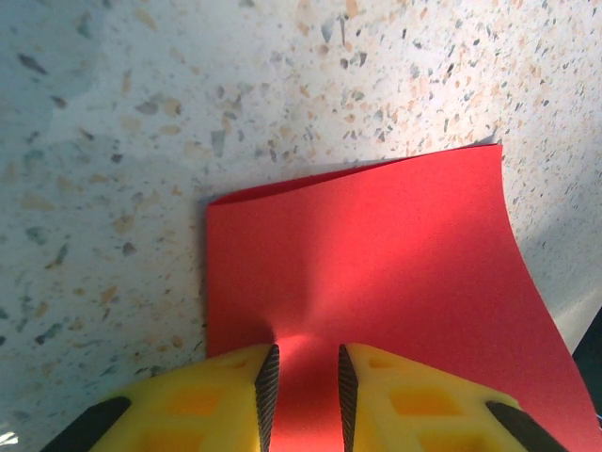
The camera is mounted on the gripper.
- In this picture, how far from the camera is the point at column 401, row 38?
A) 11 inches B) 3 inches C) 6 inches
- B
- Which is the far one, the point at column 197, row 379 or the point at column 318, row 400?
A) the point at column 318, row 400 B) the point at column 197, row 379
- A
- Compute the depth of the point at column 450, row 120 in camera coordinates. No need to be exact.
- 4 inches.
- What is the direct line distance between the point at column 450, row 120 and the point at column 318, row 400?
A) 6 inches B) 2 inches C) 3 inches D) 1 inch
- C
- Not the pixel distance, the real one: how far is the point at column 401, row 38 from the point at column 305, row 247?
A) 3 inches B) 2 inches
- B
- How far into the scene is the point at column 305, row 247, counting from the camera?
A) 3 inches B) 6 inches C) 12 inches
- A
